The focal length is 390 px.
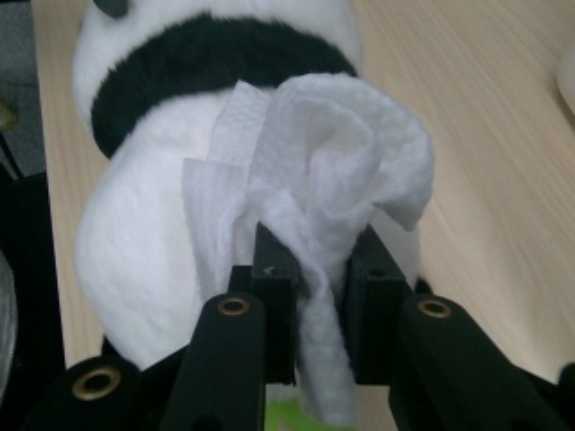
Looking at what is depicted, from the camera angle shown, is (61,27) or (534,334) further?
(61,27)

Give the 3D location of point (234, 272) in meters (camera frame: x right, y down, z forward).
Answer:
(-0.012, 0.013, 0.088)

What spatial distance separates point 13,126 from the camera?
1115mm

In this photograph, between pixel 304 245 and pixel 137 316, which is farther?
pixel 137 316

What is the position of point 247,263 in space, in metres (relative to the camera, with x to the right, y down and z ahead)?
(-0.010, 0.012, 0.099)

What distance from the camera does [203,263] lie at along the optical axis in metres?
0.101

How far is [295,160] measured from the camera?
0.090 metres

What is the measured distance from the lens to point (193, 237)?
10.3cm

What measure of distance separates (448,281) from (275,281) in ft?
0.566

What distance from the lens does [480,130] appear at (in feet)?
0.869

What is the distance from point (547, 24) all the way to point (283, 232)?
333mm

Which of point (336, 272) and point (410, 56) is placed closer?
point (336, 272)

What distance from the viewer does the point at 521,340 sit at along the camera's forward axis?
8.14 inches

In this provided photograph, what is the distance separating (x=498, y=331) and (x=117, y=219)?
0.195 meters

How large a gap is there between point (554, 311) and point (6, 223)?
1.389ft

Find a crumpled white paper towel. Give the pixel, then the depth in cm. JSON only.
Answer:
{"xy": [340, 162], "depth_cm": 8.6}

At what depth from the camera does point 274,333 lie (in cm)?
7.8

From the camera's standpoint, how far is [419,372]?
0.061 metres
